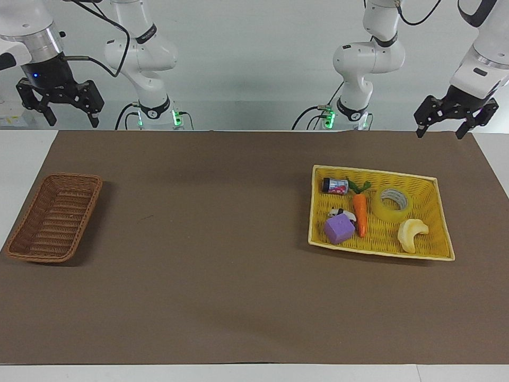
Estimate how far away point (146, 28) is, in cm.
104.6
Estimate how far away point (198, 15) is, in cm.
151.1
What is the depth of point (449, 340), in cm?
81.6
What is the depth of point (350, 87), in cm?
122.3
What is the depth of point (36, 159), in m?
1.147
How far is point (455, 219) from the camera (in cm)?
102.6
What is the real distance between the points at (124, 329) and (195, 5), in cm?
136.3
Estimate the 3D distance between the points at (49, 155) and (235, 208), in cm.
70.6
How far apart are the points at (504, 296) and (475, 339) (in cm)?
16.8
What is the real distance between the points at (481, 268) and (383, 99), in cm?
125.5
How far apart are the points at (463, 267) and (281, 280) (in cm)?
52.8
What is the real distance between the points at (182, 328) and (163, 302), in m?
0.086
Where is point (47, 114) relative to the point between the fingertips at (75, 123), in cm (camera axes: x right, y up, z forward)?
-4.3, 1.2, -2.6
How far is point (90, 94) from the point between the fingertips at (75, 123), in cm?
10.8
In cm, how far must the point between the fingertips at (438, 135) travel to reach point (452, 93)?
13.1
